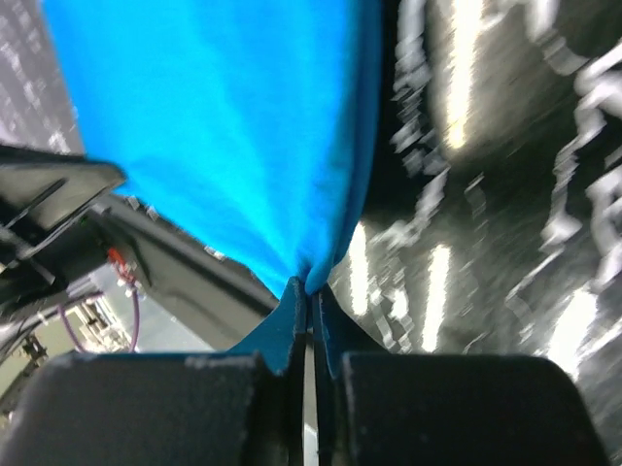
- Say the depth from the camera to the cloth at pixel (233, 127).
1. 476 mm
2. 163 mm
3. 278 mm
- 2. 163 mm
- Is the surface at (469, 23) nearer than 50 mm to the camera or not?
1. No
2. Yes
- 1. No
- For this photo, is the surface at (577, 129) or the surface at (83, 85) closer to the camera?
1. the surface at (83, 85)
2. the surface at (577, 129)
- 2. the surface at (577, 129)
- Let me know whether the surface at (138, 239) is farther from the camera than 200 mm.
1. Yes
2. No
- 1. Yes
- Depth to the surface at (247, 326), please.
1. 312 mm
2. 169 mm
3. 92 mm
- 1. 312 mm
